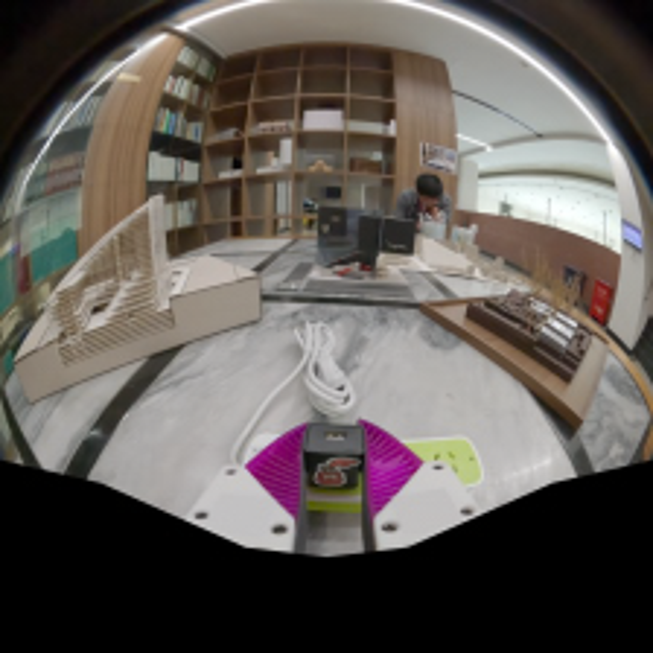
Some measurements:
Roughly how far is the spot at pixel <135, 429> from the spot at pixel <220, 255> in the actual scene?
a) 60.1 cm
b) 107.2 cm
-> b)
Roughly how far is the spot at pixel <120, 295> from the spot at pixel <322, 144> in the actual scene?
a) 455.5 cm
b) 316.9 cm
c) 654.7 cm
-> b)
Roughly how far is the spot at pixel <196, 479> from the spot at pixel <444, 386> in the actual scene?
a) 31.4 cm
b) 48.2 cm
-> a)
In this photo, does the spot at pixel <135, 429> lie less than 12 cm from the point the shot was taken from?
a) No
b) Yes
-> a)
